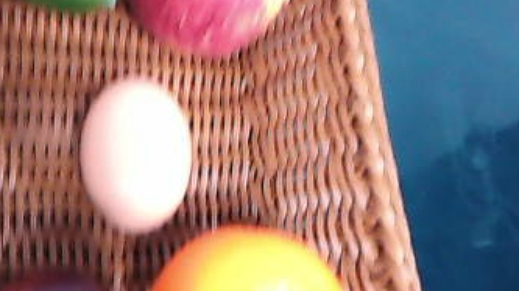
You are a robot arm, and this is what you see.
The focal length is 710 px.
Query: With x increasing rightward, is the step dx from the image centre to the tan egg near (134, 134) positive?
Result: No.
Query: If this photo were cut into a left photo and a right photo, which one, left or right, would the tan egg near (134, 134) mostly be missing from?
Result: Right.
